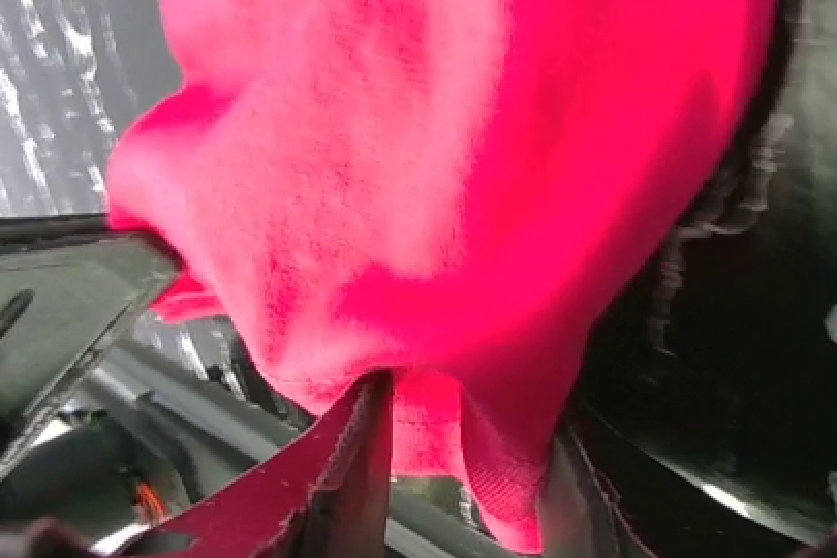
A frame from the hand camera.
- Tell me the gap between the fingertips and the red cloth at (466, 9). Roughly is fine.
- approx. 0.07 m
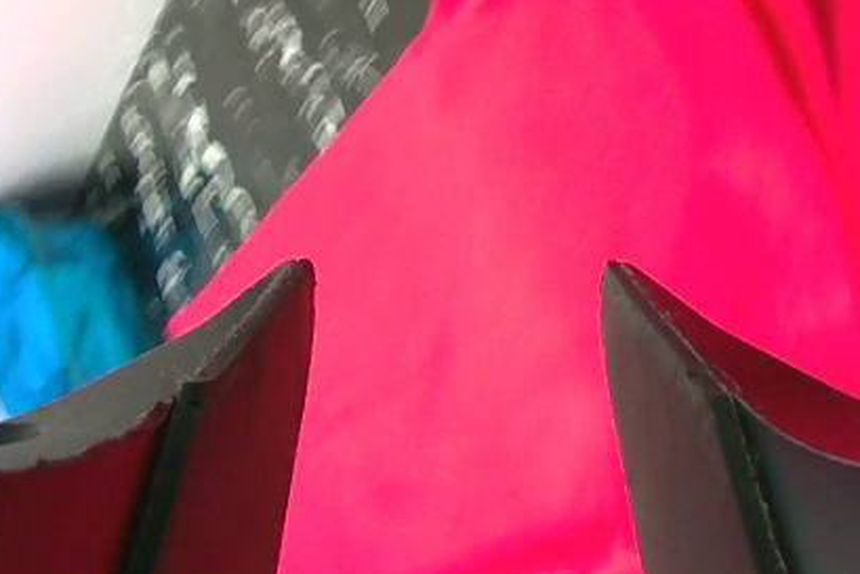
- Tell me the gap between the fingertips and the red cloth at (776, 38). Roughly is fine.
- approx. 0.13 m
